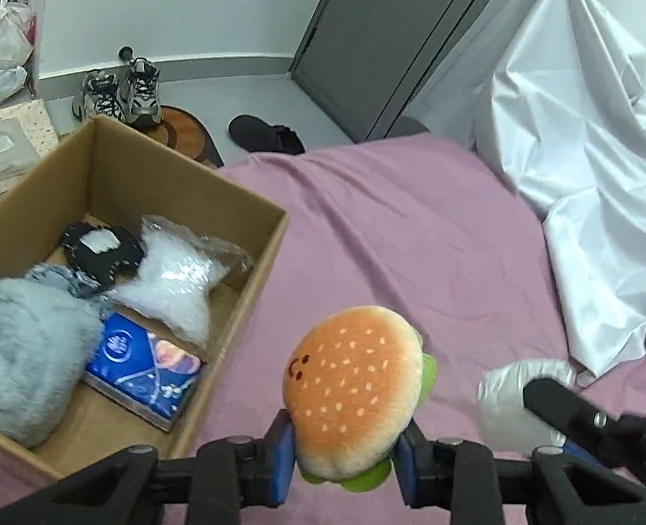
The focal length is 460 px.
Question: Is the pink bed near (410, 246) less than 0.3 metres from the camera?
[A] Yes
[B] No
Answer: [B] No

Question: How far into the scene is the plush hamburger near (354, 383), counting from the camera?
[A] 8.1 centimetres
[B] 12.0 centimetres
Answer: [B] 12.0 centimetres

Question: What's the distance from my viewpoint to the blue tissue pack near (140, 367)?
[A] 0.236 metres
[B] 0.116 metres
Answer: [A] 0.236 metres

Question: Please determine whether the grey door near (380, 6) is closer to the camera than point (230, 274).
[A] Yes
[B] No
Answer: [B] No

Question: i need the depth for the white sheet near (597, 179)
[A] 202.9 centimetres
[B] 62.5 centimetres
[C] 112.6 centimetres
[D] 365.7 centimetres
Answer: [B] 62.5 centimetres

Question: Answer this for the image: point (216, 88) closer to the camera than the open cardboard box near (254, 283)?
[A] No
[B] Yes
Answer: [A] No

